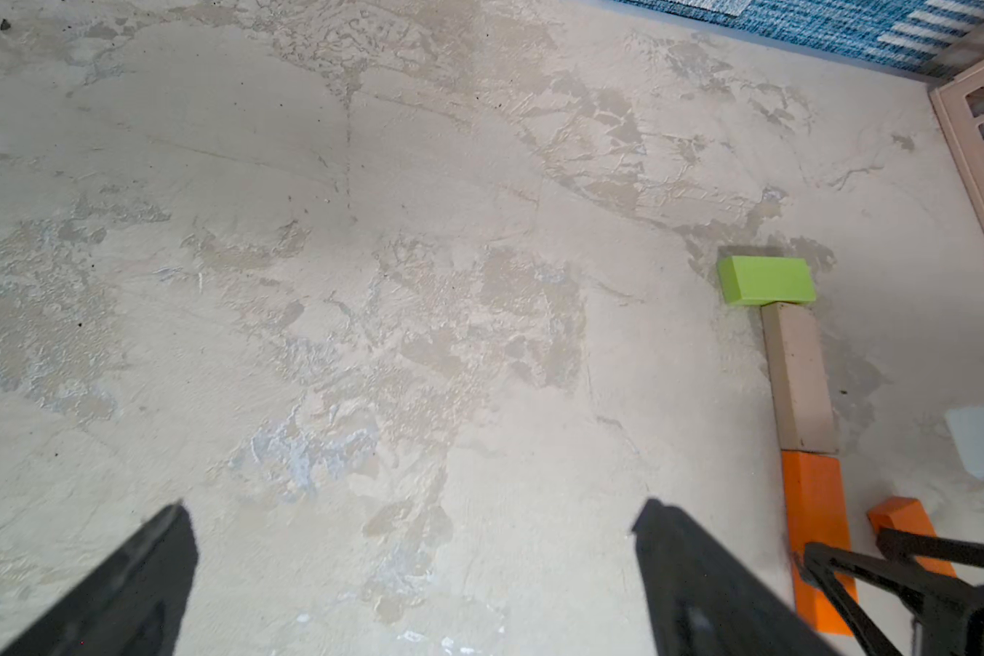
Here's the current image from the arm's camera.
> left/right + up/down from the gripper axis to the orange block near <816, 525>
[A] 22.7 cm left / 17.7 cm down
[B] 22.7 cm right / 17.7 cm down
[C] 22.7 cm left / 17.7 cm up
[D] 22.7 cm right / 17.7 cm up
[B] 22.7 cm right / 17.7 cm down
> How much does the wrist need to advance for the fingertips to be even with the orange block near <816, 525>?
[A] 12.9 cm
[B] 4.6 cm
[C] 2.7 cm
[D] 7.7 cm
[A] 12.9 cm
